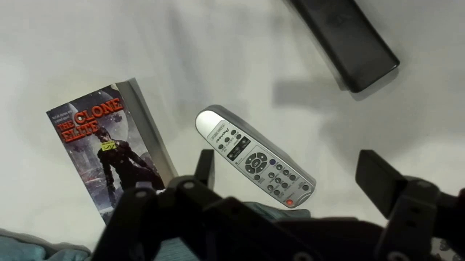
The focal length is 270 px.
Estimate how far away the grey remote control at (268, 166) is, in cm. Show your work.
Actual span ≈ 16.5 cm
Edge pixels: (200, 112), (307, 198)
Span in the image = √((307 - 200)² + (198 - 112)²) = 137 px
Depth = focal length × actual span / span in the image = 270 × 16.5 / 137 = 32.5 cm
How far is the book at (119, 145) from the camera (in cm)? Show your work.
Actual span ≈ 11.3 cm
Edge pixels: (75, 168), (156, 127)
Span in the image = √((156 - 75)² + (168 - 127)²) = 91 px
Depth = focal length × actual span / span in the image = 270 × 11.3 / 91 = 33.5 cm
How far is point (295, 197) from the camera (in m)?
0.33
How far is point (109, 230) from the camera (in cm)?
8.8
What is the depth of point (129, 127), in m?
0.31
